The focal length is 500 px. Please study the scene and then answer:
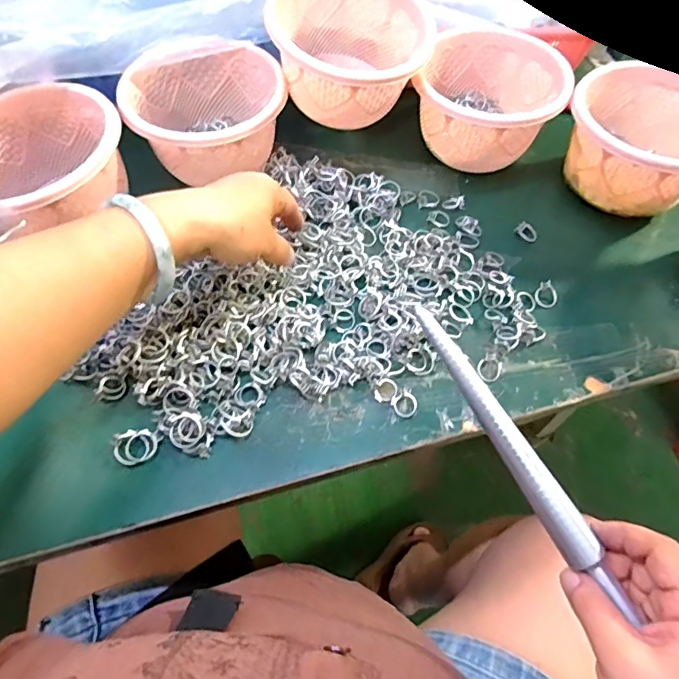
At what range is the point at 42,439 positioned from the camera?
0.371 m

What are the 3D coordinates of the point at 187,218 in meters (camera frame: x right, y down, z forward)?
(-0.094, -0.075, 0.308)

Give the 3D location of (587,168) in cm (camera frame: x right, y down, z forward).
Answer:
(22.9, -15.8, 46.2)

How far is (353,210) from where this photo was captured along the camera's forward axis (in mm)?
479

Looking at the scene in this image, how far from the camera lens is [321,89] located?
438 mm

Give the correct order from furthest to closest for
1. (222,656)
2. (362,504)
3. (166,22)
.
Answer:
(362,504) → (166,22) → (222,656)

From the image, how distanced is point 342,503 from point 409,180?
0.752m

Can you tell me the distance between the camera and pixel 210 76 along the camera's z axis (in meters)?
0.517

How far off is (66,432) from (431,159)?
433mm

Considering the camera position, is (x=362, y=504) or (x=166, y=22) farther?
(x=362, y=504)

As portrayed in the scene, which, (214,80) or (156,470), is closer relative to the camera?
(156,470)

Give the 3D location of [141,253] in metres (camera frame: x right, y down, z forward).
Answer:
(-0.115, -0.050, 0.291)

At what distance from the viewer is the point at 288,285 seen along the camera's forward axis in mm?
432

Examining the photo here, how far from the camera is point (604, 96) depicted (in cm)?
49.5

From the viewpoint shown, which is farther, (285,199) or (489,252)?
(489,252)

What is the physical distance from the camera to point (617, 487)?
114.5cm

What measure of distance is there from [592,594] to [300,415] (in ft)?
0.713

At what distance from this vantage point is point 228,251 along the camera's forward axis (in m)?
0.339

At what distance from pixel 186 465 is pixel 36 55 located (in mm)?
367

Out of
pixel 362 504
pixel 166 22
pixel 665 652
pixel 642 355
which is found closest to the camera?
pixel 665 652

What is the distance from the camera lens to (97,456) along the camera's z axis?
1.197ft

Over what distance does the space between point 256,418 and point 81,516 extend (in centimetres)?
13.5

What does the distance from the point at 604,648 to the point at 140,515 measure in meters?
0.291
